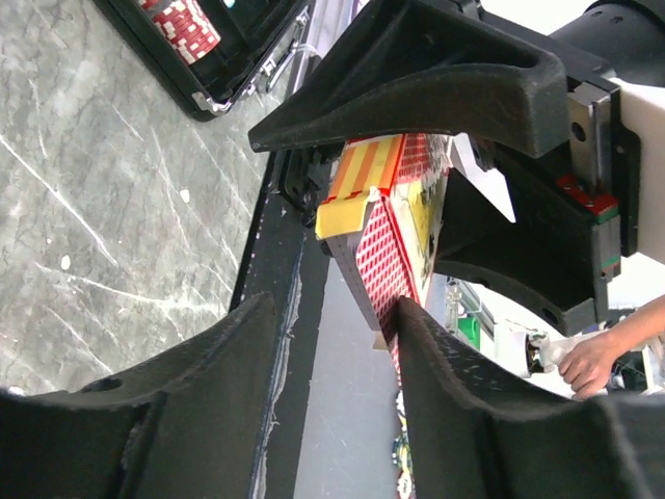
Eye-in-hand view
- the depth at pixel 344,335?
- 523 millimetres
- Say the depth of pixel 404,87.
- 128 millimetres
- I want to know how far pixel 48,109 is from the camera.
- 278 millimetres
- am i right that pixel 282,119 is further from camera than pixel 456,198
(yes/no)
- no
